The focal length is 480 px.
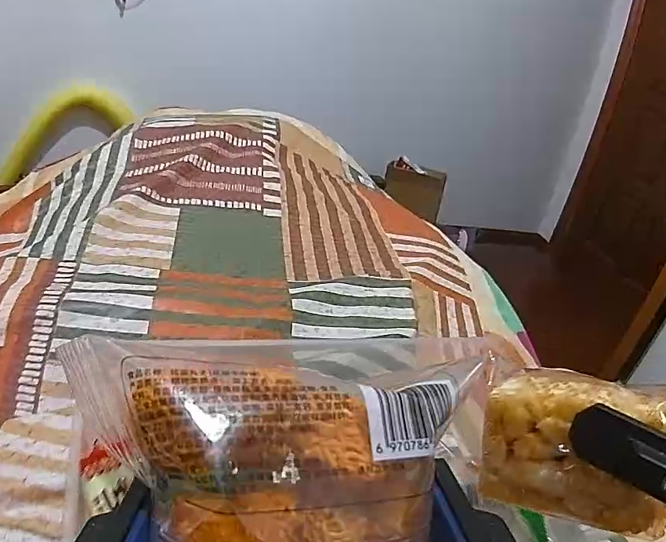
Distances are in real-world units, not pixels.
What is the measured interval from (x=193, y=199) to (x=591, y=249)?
207.2 centimetres

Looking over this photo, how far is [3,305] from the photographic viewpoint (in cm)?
32.8

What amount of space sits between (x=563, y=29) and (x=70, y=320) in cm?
218.0

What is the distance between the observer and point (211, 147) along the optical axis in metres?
0.585

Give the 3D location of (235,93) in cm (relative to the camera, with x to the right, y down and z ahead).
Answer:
(-30.1, -57.9, 146.3)

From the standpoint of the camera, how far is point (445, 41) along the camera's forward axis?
1.620 metres

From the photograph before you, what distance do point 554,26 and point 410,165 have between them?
1.028 metres

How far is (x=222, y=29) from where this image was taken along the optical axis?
132.9 centimetres

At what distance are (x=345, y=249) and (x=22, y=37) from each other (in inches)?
49.71

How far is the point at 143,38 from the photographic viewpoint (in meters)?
1.248

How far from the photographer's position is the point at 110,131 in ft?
4.369

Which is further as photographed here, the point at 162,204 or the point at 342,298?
the point at 162,204

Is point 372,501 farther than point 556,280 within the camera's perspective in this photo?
No

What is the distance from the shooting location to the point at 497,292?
1.982ft

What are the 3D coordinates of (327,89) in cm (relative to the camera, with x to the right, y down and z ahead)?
(-0.9, -62.5, 157.1)

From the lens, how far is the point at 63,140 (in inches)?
50.19

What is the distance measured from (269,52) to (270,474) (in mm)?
1550

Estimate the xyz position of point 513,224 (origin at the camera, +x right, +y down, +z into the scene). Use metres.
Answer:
(0.899, -0.251, 2.289)

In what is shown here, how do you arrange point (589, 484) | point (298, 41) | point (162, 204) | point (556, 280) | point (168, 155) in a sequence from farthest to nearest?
point (556, 280)
point (298, 41)
point (168, 155)
point (162, 204)
point (589, 484)

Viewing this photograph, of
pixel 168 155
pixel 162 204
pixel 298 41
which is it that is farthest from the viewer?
pixel 298 41

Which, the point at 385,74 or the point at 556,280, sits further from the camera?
the point at 556,280

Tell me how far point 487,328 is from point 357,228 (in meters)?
0.184

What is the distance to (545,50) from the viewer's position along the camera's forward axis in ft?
5.859
